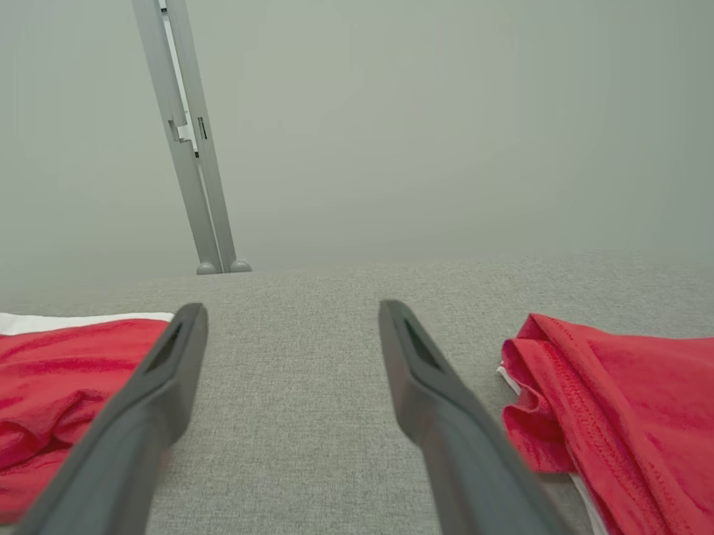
Prompt: how far the red jersey near (680, 431) from pixel (385, 10)
A rough figure will do.
Response: 608 millimetres

Prompt: Of the red jersey near (680, 431) and pixel (385, 10), which has the smaller depth?
Response: The red jersey near (680, 431)

Prompt: Compute the depth of pixel (42, 161) in camera coordinates. A rough figure will do.
Response: 698 millimetres

Prompt: the camera and pixel (93, 381) more than 470 millimetres apart? (Y/N)
Response: N

